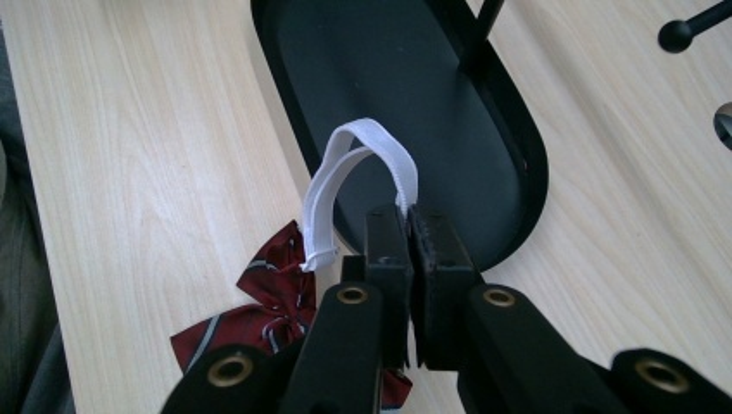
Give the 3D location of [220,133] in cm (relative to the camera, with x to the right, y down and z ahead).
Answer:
(-10.8, -5.4, 27.9)

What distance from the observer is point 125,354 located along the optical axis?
0.237 metres

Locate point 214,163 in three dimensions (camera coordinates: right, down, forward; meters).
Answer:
(-0.110, -0.032, 0.273)

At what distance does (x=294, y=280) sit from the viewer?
24.5cm

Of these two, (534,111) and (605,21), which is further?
(605,21)

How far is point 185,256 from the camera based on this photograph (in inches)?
10.03

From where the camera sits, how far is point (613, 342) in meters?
0.248

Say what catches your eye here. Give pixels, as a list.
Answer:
- white strap (394,157)

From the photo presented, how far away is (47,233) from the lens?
0.840ft

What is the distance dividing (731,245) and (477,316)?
317 millimetres

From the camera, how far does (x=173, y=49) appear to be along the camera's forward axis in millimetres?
297

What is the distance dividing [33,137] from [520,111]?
0.354 meters

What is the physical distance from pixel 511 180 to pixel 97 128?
309mm

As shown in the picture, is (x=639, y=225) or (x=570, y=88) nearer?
(x=639, y=225)

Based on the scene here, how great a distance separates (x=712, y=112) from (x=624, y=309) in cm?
18.1

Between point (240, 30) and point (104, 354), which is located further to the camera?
point (240, 30)

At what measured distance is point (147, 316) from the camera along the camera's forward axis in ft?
0.799

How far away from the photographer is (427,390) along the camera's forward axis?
0.238m
